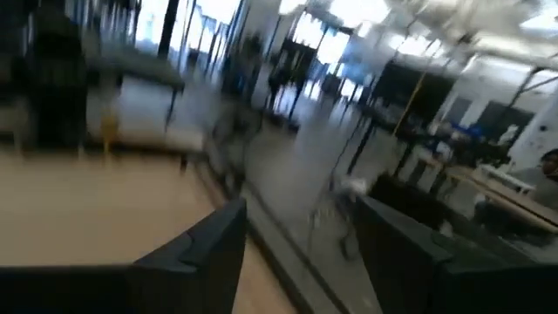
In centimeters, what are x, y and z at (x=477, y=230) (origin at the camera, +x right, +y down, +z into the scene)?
(185.7, 66.6, 259.4)

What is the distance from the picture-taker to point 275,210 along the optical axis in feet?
8.130

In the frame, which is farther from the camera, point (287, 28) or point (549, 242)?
point (287, 28)

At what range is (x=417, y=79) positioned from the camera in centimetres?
262.9

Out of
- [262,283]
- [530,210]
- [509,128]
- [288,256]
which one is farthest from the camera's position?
[509,128]

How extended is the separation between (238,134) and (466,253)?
3052mm

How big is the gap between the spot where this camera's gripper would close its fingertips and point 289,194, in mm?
2747

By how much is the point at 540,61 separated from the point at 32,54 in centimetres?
503.6

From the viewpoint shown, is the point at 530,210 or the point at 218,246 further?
the point at 530,210

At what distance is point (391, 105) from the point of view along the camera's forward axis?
2.841 meters

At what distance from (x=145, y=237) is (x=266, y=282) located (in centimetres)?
23.2

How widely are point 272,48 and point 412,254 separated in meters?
5.013

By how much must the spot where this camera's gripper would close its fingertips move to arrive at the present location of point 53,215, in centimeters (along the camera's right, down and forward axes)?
(-38.5, 7.6, 36.1)

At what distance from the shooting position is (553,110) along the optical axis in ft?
10.473

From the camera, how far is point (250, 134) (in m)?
3.157

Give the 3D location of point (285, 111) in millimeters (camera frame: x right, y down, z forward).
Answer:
(149, -812, 4845)

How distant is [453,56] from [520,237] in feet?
8.425

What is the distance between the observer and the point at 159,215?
568mm

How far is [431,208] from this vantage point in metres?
2.343

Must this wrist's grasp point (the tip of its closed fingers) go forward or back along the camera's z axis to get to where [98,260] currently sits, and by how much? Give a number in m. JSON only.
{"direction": "forward", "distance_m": 0.319}

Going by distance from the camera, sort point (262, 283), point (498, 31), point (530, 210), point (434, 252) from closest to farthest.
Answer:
point (434, 252) → point (262, 283) → point (530, 210) → point (498, 31)

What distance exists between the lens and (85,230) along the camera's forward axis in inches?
18.37

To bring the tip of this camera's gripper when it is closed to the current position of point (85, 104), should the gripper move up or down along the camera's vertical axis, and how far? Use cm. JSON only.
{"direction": "up", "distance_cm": 14.4}

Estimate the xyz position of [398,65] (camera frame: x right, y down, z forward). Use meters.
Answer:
(1.190, -0.911, 2.763)

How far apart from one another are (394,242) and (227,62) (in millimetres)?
4736

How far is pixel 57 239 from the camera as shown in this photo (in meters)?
0.434

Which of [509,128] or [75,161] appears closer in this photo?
[75,161]
